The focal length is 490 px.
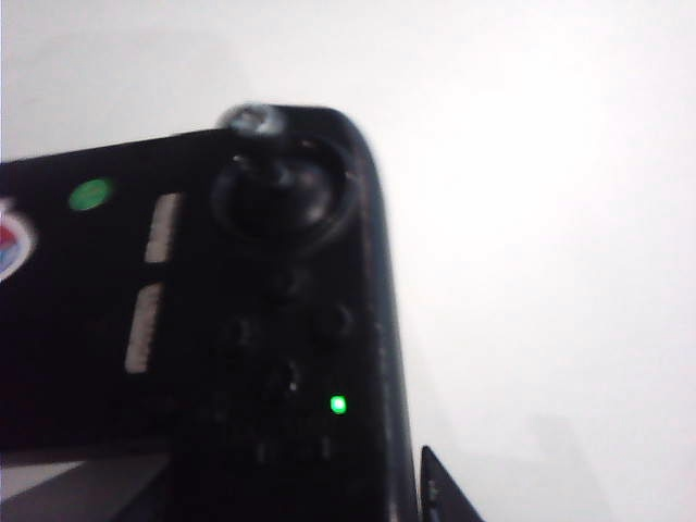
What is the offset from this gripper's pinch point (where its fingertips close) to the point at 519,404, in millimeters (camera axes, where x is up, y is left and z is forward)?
(5, -46, 16)

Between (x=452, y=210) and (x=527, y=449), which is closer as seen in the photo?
(x=527, y=449)

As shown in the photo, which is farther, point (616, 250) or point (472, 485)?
point (616, 250)

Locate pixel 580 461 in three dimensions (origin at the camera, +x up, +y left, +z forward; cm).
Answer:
(-4.2, -4.7, 10.4)

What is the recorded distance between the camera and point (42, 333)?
10.8 cm

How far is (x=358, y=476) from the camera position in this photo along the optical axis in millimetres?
71

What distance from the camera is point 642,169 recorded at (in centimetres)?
13.7

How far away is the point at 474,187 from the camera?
143mm

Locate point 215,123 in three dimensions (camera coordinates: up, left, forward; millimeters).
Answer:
(48, 49, 174)

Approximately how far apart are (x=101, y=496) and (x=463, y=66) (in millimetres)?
162

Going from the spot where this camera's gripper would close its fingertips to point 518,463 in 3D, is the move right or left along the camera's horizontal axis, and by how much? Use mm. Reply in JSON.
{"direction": "right", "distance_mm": 44}

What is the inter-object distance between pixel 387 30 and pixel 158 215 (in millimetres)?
117

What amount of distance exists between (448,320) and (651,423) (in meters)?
0.048

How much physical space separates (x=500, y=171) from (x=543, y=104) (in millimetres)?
29

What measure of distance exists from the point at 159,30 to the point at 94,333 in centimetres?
15.3

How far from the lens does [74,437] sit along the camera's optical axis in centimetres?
9.5

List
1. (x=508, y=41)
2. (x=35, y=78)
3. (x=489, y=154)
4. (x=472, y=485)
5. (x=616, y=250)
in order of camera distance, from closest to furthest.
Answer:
1. (x=472, y=485)
2. (x=616, y=250)
3. (x=489, y=154)
4. (x=508, y=41)
5. (x=35, y=78)

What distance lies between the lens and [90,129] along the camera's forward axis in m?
0.183

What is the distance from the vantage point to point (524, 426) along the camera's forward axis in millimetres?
109

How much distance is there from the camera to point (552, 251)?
5.08 inches

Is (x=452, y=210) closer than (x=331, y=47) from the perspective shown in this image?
Yes

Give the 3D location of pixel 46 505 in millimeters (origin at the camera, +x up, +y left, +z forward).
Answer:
(-58, 73, 116)

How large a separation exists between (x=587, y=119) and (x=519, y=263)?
54mm

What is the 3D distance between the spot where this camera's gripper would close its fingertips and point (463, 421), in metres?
0.037

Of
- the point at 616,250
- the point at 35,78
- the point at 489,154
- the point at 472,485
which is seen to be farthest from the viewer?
the point at 35,78

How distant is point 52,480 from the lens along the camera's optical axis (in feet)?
0.388
